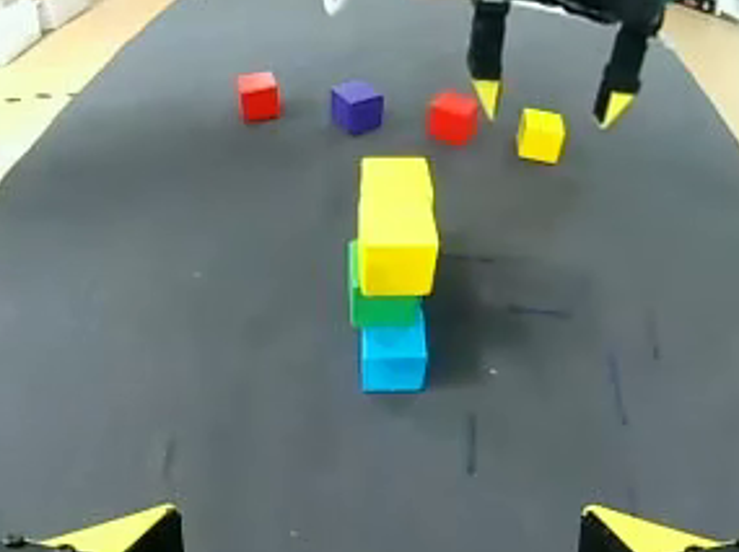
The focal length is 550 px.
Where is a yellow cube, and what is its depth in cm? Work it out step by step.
Position in the image: (398, 239)
Edge pixels: (398, 198), (398, 296)
Span in the image = 296 - 198 = 98 px
Physical span: about 4.2 cm
Distance = focal length * physical span / span in the image = 550 * 4.2 / 98 = 23.6 cm
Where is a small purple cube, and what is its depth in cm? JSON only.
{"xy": [359, 102], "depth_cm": 39.0}
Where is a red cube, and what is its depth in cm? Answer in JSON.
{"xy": [260, 94], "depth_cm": 40.3}
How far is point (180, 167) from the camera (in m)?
0.38
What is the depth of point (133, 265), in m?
0.32
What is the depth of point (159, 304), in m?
0.30
